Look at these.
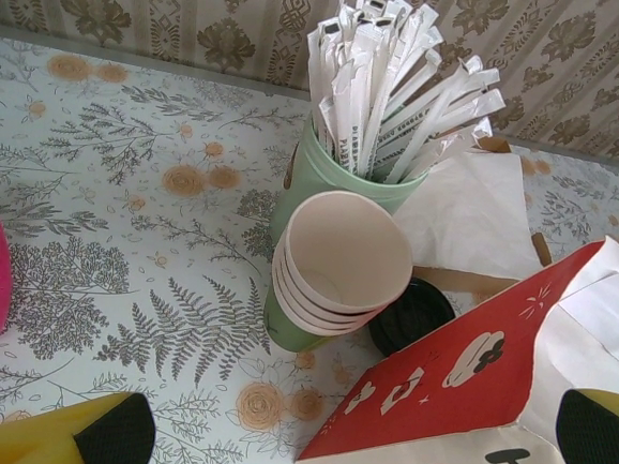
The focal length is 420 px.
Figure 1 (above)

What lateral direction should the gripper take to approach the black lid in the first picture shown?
right
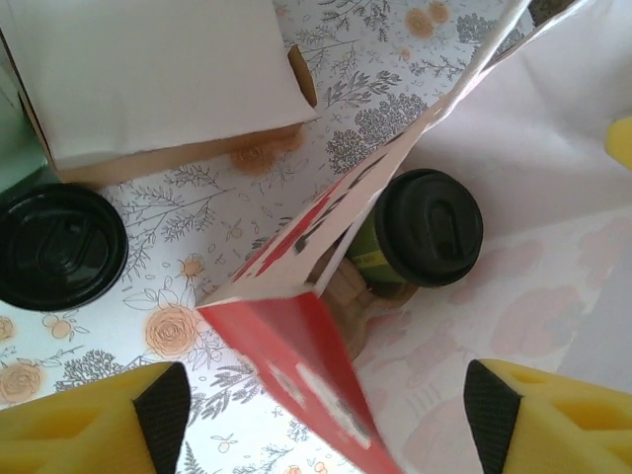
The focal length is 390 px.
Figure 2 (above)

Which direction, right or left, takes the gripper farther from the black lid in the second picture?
right
